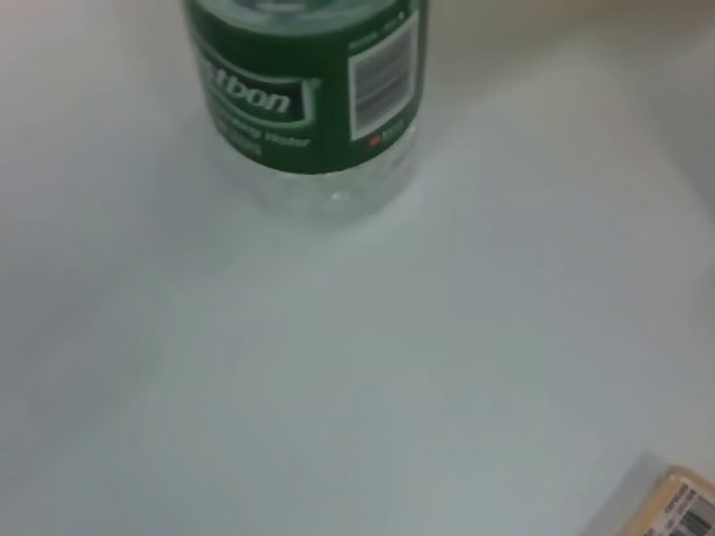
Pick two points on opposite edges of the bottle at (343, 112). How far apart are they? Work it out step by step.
True size ≈ 5.4 cm
Endpoints: (208, 112), (418, 112)
Apparent size = 418 - 208 = 210 px
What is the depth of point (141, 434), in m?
0.271
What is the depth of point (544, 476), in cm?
26.2
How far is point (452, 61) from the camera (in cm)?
30.9
